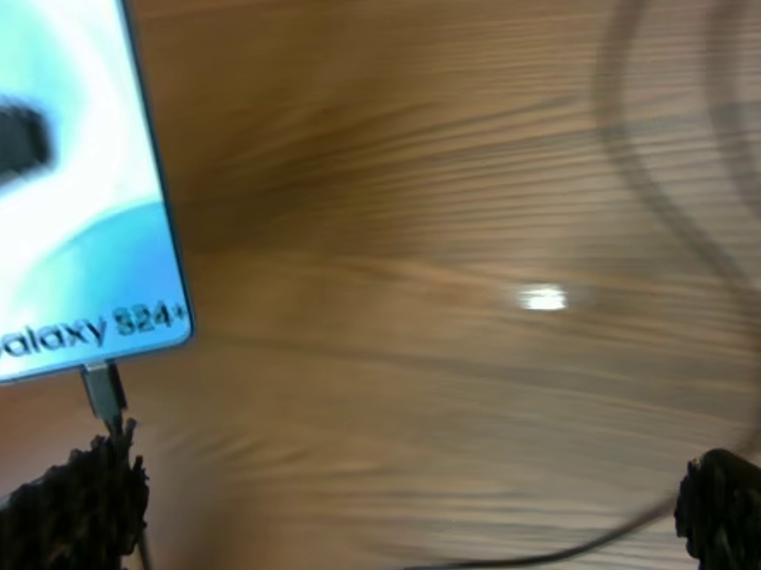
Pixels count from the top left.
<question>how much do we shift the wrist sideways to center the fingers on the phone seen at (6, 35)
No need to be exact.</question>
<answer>Left: 13 centimeters</answer>
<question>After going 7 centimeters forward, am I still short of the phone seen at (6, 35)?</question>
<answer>Yes</answer>
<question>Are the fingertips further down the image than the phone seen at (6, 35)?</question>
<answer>Yes</answer>
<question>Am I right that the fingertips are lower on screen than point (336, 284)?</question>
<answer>Yes</answer>
